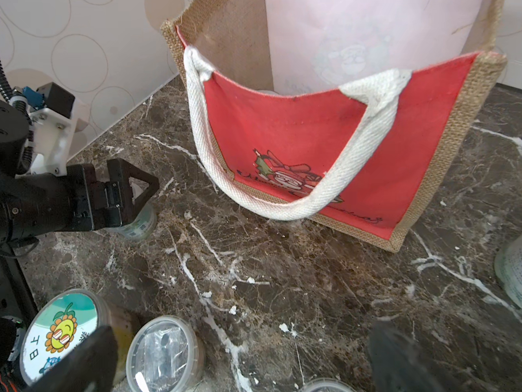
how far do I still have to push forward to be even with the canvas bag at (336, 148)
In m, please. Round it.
About 0.13 m
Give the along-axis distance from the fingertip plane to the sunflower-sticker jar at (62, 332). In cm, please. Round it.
About 11 cm
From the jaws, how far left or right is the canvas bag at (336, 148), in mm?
68 mm to the right
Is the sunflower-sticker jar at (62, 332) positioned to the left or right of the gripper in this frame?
Left
